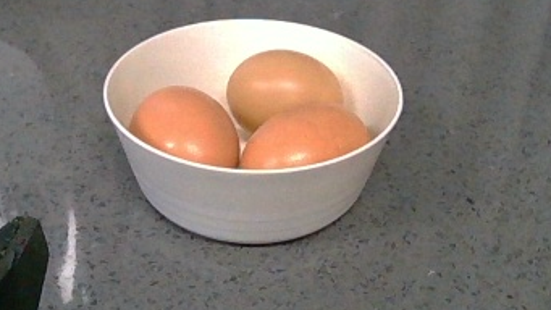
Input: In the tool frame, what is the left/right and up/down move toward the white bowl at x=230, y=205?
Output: Left: 13 mm; down: 76 mm.
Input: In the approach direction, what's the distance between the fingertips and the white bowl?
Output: Approx. 98 mm.
